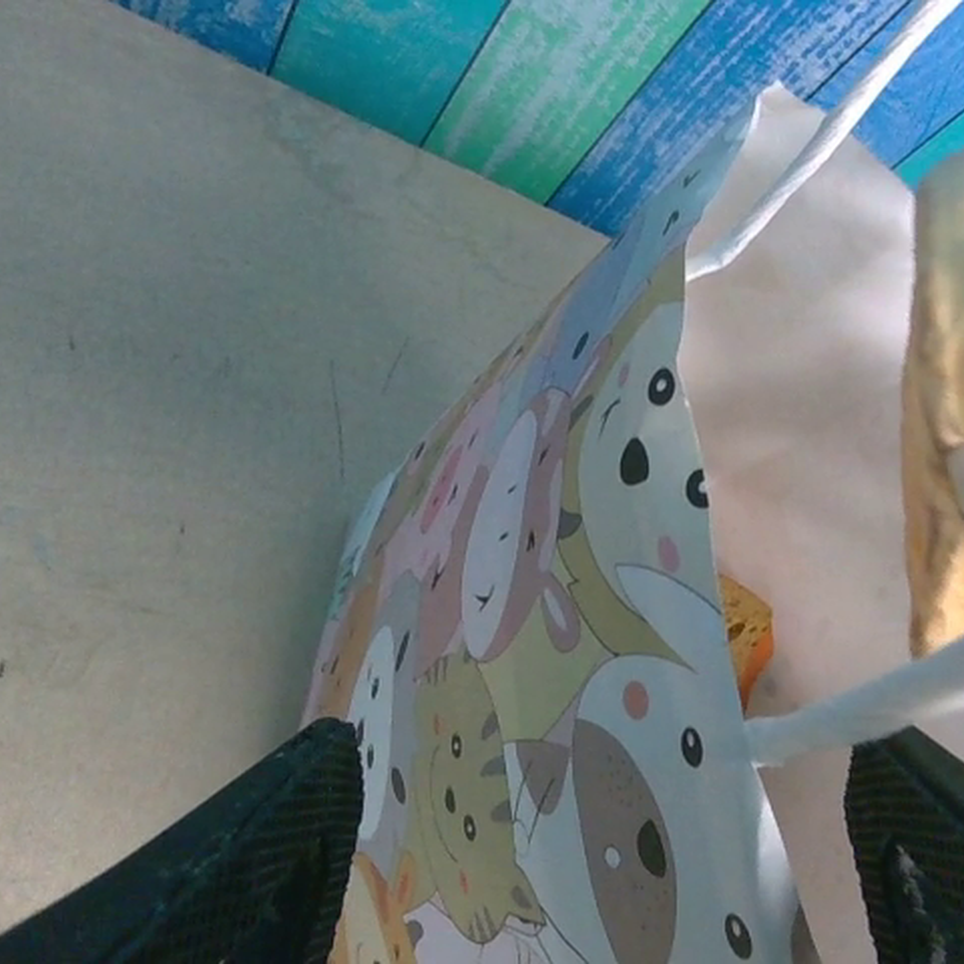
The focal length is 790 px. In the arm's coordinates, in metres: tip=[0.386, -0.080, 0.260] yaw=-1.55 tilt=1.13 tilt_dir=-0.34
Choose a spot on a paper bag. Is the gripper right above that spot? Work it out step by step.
Paper bag: at (523, 657)
Spot straight below the gripper: (179, 879)
Gap right in the image: about 0.005 m
Gap up in the image: about 0.022 m
Image right, in the arm's axes = (cos(yaw), sin(yaw)) = (cos(-1.55), sin(-1.55)) = (0.021, -1.000)
Image up, in the arm's axes = (-sin(yaw), cos(yaw)) = (1.000, 0.021)
Move = gap right * image right + gap up * image up = 0.005 * (0.021, -1.000) + 0.022 * (1.000, 0.021) = (0.022, -0.005) m
Target = tip + move = (0.386, -0.080) + (0.022, -0.005) = (0.408, -0.085) m
Length of the move = sqrt(0.022^2 + (-0.005)^2) = 0.023 m
Lined up (within 0.02 m)? 0.023 >= 0.02, so no
